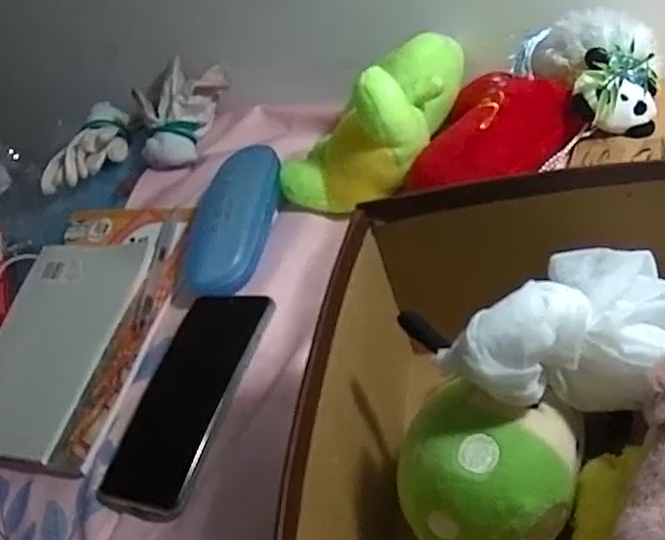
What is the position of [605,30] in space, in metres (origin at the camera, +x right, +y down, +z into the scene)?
(0.200, -0.197, 0.514)

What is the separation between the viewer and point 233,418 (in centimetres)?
45.1

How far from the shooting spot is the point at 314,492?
0.854 ft

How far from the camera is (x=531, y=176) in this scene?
33.4 cm

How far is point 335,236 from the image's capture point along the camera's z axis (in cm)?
55.8

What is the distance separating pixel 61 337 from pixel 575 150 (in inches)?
17.48

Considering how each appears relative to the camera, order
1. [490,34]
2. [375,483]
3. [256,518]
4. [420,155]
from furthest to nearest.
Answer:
[490,34] → [420,155] → [256,518] → [375,483]

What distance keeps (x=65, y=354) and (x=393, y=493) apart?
34.3 centimetres

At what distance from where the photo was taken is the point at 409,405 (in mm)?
392

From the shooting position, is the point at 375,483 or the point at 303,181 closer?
the point at 375,483

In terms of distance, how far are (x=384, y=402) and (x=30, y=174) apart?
0.613m

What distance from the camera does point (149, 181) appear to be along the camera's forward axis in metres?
0.744

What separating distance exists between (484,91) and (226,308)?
0.881 ft

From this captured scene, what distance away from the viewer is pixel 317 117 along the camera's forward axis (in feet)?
2.390

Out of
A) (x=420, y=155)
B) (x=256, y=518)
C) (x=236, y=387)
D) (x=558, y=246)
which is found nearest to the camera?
(x=558, y=246)

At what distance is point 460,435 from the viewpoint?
0.264m

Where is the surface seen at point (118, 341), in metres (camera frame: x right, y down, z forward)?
(-0.174, 0.050, 0.557)

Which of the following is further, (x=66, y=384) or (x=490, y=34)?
(x=490, y=34)

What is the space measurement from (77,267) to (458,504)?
0.486 m

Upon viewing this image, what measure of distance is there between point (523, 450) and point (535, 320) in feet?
0.166

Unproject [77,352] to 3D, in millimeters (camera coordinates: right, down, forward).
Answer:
(-214, 58, 564)

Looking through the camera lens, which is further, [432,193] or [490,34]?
[490,34]

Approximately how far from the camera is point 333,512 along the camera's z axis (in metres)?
0.270
